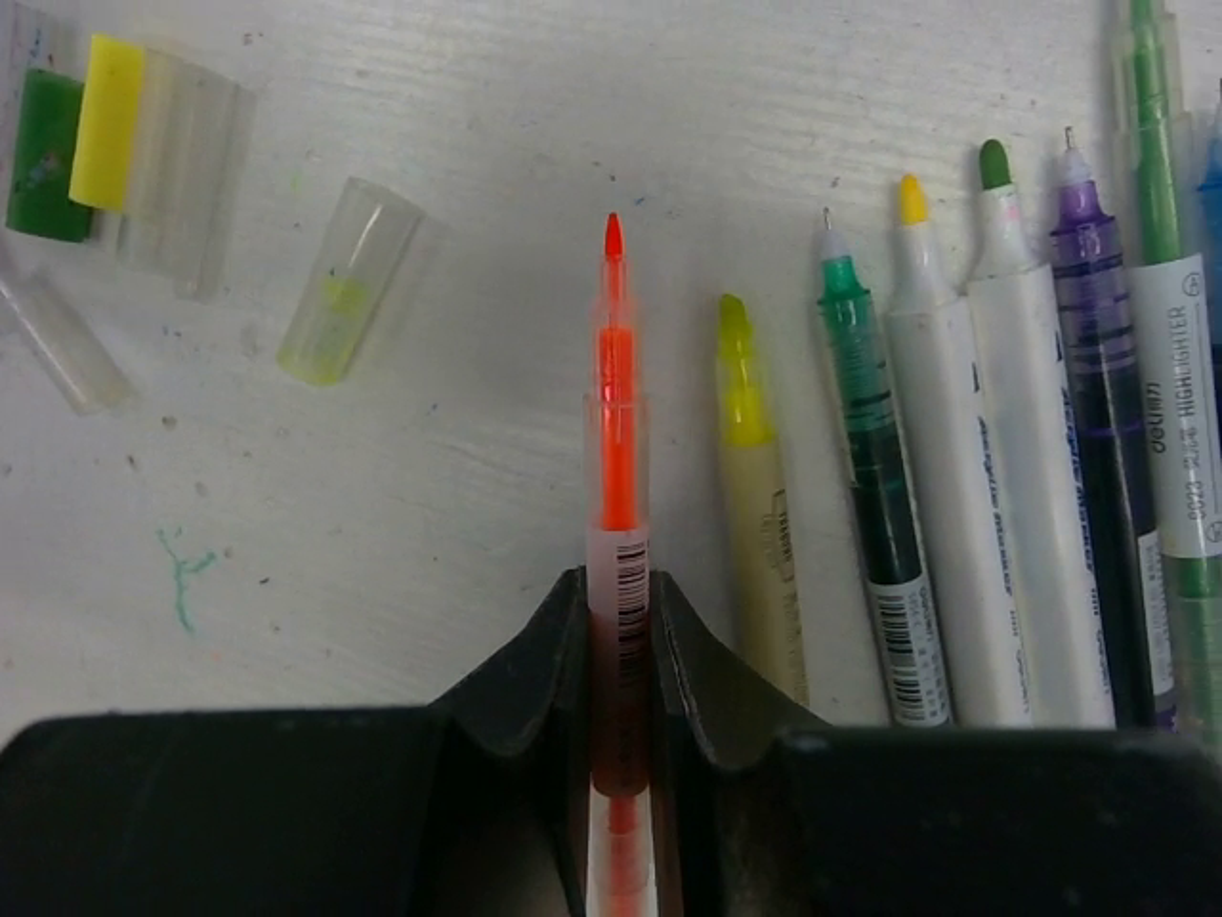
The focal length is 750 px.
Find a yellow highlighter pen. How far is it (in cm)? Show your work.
Location: (753, 478)
Edges: (727, 505), (786, 498)
Size in the image = √((786 − 727)² + (505 − 498)²) = 59 px
True size ≈ 1.1 cm
Depth = focal length × true size / size in the image = 750 × 1.1 / 59 = 14.0 cm
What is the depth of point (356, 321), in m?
0.15
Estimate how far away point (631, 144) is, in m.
0.13
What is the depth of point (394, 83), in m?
0.13
